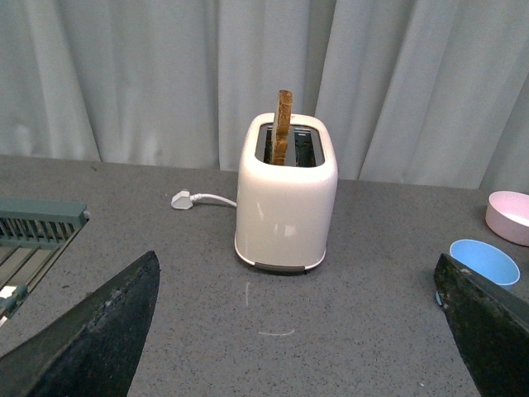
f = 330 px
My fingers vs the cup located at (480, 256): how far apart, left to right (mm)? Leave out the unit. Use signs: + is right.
281
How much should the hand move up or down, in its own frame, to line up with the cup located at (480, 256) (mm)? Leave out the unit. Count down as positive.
211
